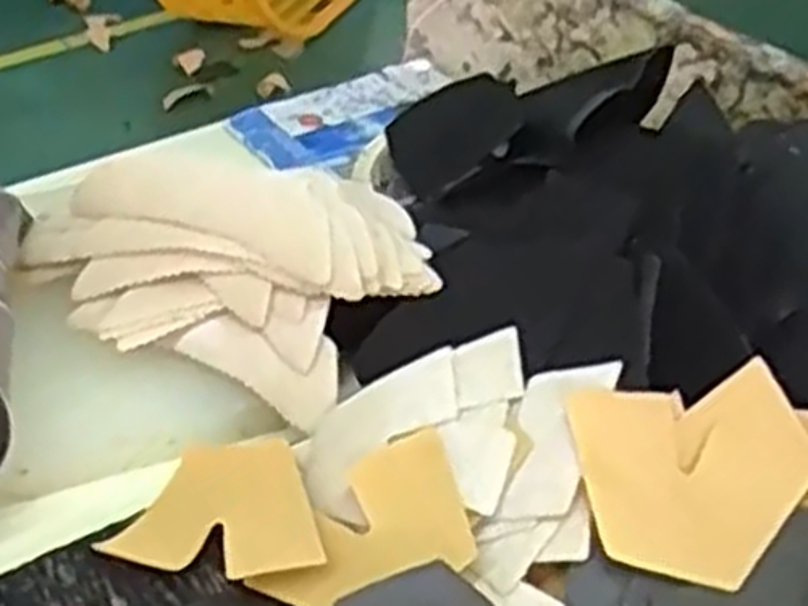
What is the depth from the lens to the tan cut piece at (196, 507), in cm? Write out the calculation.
Edges: (97, 549), (313, 510)
Actual size parallel to the image plane ≈ 7.8 cm
Apparent size = sqrt((313 - 97)^2 + (549 - 510)^2) = 219 px
Focal length ≈ 1200 px
Depth = focal length * actual size / apparent size = 1200 * 7.8 / 219 = 42.7 cm
